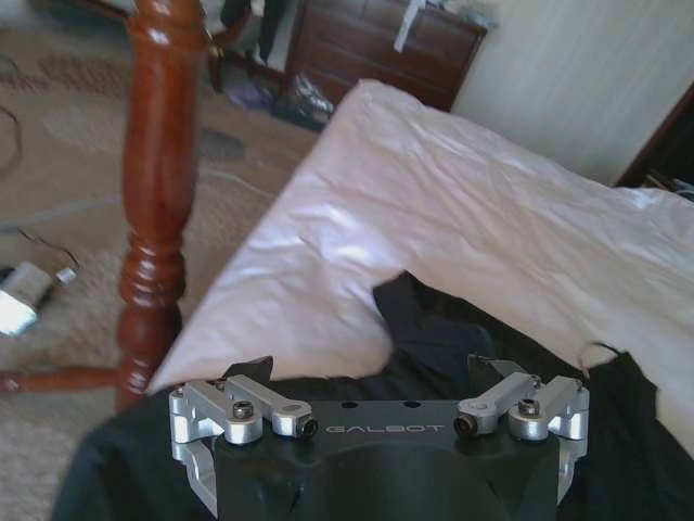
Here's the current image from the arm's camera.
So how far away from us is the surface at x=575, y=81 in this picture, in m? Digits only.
3.17
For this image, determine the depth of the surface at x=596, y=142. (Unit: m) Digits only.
3.38
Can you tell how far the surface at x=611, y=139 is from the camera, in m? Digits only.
3.35
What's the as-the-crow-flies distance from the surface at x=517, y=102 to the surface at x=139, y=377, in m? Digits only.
3.37
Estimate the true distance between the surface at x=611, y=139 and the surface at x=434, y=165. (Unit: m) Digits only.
3.04
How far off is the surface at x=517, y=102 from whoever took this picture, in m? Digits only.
3.30
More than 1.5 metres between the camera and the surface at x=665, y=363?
Nope.
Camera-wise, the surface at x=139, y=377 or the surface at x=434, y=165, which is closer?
surface at x=139, y=377
